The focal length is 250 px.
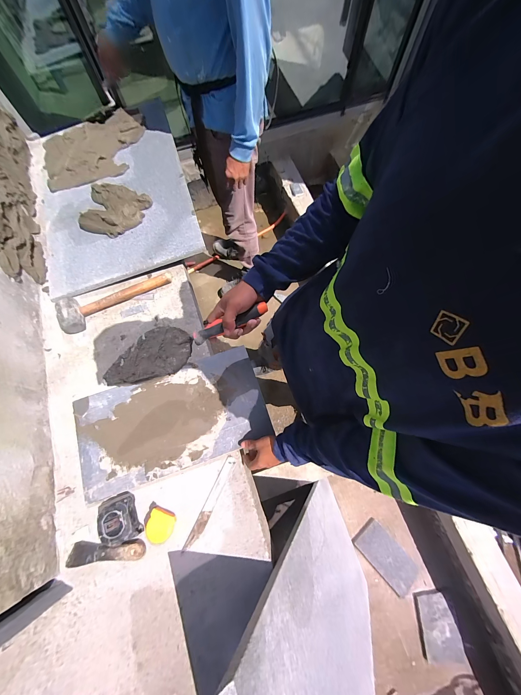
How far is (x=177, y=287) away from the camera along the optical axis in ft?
2.521

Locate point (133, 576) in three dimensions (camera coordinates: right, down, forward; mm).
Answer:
(-281, 508, 533)

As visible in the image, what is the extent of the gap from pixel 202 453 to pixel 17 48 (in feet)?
6.150

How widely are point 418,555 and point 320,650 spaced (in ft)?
2.657

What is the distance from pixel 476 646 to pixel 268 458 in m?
1.278

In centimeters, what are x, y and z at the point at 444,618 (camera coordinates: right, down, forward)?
(73.2, 108.6, 97.3)

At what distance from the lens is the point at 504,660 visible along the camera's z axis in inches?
34.24

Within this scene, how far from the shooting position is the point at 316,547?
2.386ft

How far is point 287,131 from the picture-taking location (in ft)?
4.990

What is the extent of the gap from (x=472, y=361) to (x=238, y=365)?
538mm

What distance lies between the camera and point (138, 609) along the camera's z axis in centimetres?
51.4

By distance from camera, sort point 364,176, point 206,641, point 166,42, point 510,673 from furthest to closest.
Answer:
point 510,673, point 166,42, point 206,641, point 364,176

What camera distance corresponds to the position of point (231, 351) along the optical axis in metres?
0.678

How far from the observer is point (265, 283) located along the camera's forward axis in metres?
0.438

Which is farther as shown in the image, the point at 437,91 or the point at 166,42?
the point at 166,42

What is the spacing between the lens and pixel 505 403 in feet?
0.543

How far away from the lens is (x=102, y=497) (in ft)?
1.855

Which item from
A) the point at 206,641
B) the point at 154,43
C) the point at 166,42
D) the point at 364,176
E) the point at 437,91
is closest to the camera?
the point at 437,91

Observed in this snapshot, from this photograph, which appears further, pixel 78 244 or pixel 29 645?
pixel 78 244

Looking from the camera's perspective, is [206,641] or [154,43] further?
[154,43]

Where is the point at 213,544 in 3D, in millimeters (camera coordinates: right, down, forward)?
(-106, 447, 547)

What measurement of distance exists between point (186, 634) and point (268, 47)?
140.7 cm

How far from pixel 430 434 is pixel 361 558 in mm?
1212
